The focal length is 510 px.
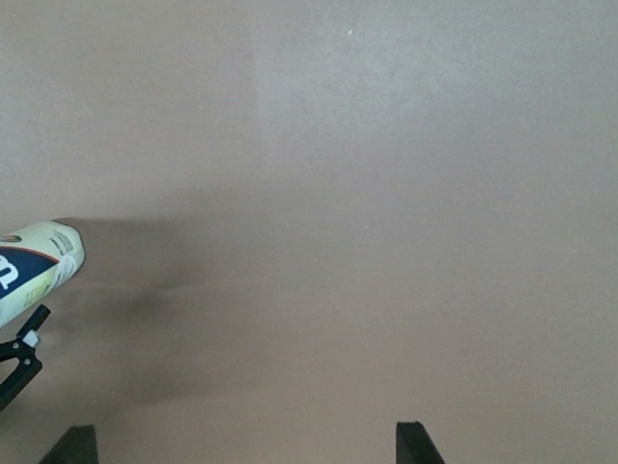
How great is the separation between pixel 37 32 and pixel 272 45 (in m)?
0.257

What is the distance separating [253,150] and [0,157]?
0.961 ft

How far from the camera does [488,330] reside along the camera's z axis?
25.26 inches

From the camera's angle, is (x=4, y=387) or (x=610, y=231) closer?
(x=4, y=387)

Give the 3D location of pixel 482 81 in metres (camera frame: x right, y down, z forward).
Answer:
(0.192, -0.167, 0.580)

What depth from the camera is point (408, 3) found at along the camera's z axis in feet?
1.834

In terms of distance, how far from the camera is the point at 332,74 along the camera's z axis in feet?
1.870

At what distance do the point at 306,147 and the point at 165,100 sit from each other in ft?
0.546

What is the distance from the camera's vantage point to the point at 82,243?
58.9 cm

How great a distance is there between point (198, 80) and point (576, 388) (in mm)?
606

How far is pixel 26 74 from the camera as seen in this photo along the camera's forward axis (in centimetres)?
55.0

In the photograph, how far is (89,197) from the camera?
22.91 inches

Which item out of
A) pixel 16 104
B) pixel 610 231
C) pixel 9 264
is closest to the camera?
pixel 9 264

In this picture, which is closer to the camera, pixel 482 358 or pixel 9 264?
pixel 9 264

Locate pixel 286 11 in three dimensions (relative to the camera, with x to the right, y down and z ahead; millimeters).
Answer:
(-25, -239, 554)

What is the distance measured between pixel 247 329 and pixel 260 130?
0.795 ft

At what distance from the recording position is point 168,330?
2.036ft

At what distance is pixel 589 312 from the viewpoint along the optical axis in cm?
64.3

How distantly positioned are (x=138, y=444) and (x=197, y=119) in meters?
0.429

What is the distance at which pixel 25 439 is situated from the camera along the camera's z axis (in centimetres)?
64.2

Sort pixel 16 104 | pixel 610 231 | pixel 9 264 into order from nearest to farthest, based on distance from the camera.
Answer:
1. pixel 9 264
2. pixel 16 104
3. pixel 610 231

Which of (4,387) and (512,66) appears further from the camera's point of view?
(512,66)

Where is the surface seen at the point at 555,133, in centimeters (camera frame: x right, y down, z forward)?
(28.0, -11.3, 59.5)
